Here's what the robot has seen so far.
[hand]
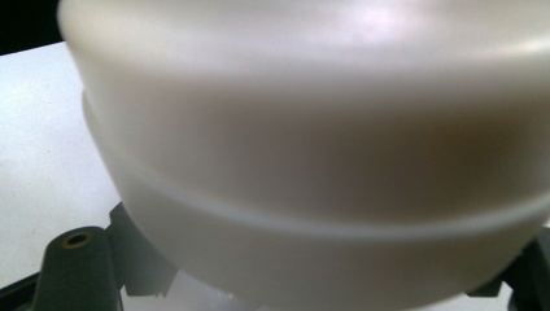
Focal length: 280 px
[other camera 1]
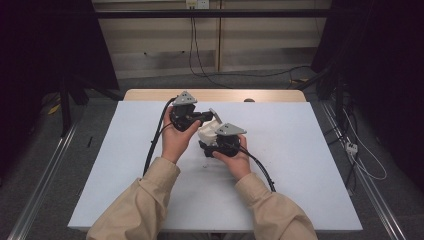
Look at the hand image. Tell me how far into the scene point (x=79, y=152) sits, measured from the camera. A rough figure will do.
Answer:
19cm.
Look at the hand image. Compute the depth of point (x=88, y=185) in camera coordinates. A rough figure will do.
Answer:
17cm.
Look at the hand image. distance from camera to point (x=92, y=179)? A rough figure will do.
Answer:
17cm.
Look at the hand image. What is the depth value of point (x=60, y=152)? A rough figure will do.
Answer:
19cm.
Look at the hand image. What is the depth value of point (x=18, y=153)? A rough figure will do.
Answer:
19cm.
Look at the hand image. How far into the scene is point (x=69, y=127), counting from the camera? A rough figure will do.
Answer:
21cm.
